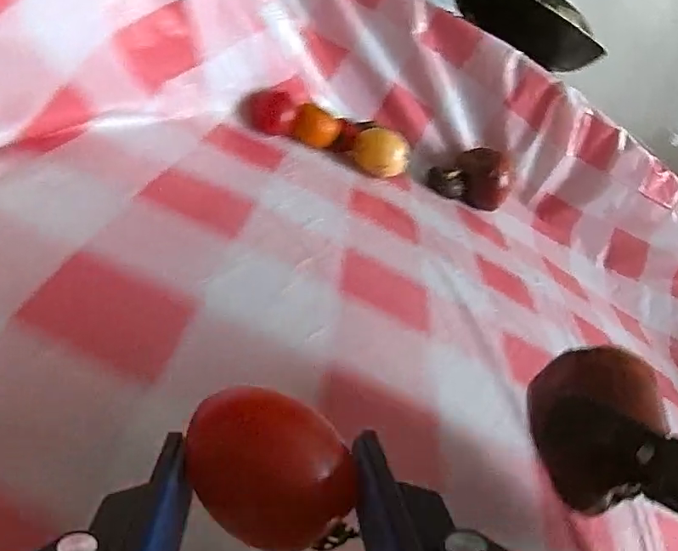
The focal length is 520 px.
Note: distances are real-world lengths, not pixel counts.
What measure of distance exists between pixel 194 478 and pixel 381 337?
15.9 cm

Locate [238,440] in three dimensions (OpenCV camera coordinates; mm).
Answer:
(-20, 33, 101)

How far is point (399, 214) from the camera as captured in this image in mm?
405

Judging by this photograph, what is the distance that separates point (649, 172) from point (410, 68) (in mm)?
312

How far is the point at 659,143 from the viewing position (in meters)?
1.224

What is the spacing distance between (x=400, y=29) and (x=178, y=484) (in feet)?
1.715

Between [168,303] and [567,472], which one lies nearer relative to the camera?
[567,472]

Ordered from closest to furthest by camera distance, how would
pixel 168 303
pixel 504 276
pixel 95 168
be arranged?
1. pixel 168 303
2. pixel 95 168
3. pixel 504 276

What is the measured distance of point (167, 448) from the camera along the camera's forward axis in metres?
0.104

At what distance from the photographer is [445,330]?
0.290 metres

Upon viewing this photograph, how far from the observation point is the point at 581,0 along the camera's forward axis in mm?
980

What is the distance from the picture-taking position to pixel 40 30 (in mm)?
220

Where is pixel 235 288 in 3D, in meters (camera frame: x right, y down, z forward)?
(-0.045, 0.006, 0.227)

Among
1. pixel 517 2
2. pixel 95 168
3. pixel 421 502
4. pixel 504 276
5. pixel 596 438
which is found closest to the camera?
pixel 421 502

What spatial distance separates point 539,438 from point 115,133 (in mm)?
283

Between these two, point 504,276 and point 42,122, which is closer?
point 42,122

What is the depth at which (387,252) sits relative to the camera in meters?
0.335

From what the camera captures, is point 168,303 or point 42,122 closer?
point 168,303

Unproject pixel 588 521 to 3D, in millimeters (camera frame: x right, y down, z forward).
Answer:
(126, 115, 215)

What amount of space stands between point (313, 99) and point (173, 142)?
0.628 ft

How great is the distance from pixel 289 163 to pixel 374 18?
0.786 ft

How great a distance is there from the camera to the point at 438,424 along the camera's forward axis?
21.8cm

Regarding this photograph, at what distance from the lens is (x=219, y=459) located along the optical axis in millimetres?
100
